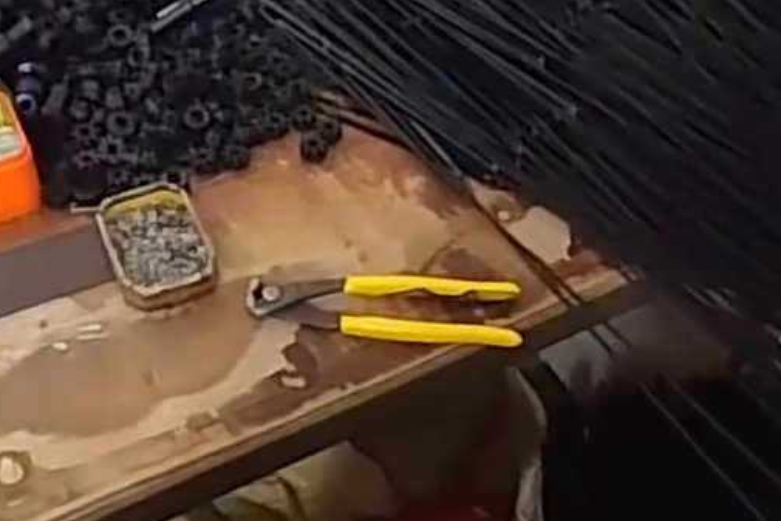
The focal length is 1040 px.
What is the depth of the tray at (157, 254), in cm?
66.4
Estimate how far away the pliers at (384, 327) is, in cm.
64.8
